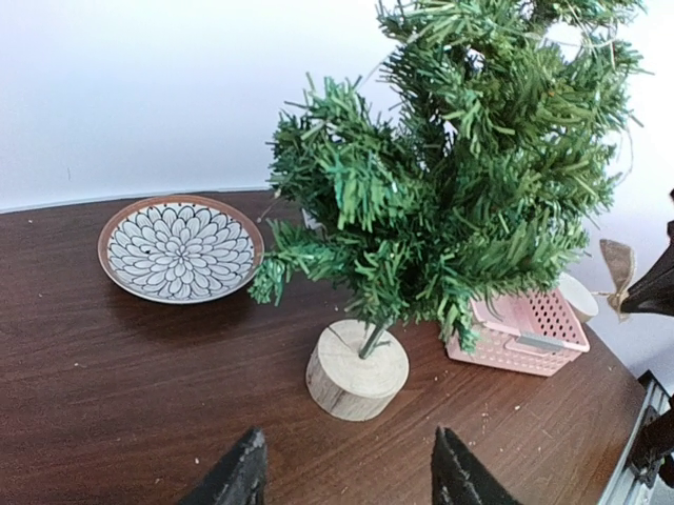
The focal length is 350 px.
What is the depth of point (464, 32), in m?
0.138
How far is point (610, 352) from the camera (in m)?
0.566
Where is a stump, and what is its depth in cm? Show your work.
Position in the image: (358, 368)
Edges: (312, 351), (399, 392)
Apparent span = sqrt((399 - 312)^2 + (392 - 351)^2) = 96 px
Actual span: about 9.0 cm
Depth = focal length * actual span / apparent span = 350 * 9.0 / 96 = 32.8 cm
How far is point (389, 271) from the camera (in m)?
0.176
